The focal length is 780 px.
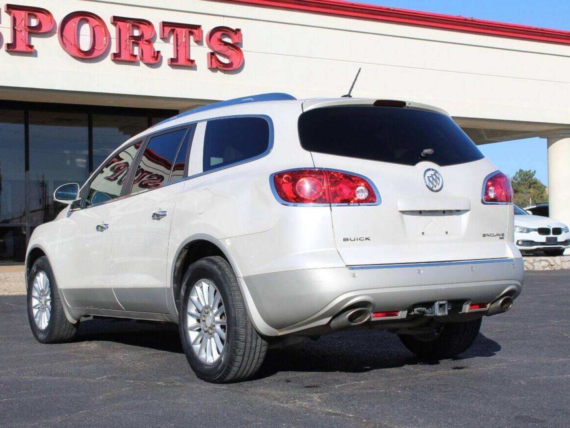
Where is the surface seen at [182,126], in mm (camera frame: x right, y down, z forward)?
(-796, -677, 6021)

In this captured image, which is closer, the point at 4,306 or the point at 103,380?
the point at 103,380

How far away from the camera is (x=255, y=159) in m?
5.05

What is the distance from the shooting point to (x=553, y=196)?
73.7 feet

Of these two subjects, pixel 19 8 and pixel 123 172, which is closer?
pixel 123 172

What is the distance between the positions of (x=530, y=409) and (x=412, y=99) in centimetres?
1625

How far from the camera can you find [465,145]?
5.46 metres

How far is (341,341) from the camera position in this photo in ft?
23.6

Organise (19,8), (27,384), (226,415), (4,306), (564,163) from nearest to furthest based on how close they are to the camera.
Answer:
(226,415) < (27,384) < (4,306) < (19,8) < (564,163)

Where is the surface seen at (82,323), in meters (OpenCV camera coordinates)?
(-2.39, 1.29, 9.16)

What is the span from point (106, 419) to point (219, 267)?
4.08 ft

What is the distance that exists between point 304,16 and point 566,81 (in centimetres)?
851

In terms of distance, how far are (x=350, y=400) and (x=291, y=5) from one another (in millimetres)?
14560

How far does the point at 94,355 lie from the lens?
6678 mm

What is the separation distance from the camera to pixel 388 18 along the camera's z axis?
63.0 ft

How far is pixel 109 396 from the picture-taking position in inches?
194

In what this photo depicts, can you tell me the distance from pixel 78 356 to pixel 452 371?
313cm

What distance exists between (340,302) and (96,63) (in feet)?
42.0

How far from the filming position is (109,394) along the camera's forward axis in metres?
4.97

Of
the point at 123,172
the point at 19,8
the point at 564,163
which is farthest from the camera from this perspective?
the point at 564,163

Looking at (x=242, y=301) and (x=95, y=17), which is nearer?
(x=242, y=301)

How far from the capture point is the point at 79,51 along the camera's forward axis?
52.0 feet

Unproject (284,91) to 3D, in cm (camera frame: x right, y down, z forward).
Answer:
(-2, -277, 1756)
